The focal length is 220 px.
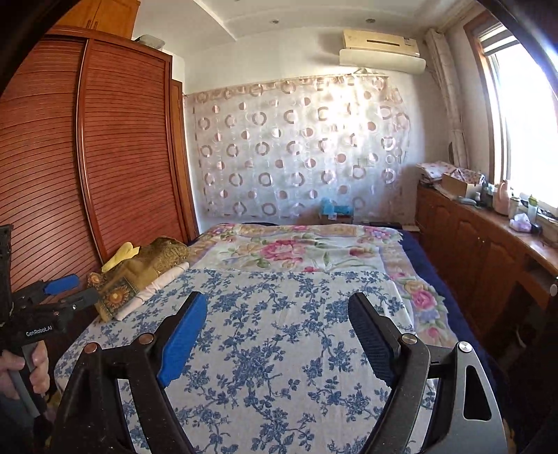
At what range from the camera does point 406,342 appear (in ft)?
0.223

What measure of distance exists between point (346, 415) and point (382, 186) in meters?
1.931

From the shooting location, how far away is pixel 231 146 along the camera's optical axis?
1.903 meters

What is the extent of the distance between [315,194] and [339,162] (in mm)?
367

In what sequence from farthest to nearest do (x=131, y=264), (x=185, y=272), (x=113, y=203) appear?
(x=113, y=203), (x=185, y=272), (x=131, y=264)

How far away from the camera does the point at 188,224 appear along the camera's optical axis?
4.585 ft

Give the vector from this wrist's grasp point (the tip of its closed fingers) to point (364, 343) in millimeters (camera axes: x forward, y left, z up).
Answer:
(-39, -40, -13)

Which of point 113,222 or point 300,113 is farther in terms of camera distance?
point 300,113

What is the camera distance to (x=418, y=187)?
1.662m

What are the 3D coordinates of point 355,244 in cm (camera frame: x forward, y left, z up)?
(116.9, -42.8, -2.9)

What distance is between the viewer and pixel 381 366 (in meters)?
0.071

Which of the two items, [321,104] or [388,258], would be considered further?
[321,104]

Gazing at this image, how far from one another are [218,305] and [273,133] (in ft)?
5.812

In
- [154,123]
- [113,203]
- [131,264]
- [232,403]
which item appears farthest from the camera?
[154,123]

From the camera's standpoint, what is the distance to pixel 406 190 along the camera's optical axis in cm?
173.4

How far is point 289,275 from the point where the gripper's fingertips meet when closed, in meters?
0.337

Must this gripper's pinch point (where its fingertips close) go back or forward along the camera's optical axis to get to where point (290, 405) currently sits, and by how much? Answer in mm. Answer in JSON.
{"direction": "forward", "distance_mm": 70}

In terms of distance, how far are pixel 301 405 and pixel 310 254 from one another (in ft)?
3.014

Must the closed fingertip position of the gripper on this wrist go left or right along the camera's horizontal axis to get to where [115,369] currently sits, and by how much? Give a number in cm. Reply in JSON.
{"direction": "left", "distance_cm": 6.6}

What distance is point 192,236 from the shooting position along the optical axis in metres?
1.491

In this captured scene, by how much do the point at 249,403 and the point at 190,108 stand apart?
2.344 m

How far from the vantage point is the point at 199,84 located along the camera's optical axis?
1676 mm

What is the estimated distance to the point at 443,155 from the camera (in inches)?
59.86

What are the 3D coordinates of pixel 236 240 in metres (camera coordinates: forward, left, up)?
(1.315, 0.260, -0.006)

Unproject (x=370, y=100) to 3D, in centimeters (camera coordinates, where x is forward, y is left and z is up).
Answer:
(150.8, -79.6, 120.7)

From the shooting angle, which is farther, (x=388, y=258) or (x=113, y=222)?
(x=388, y=258)

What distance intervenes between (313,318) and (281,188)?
175.4 cm
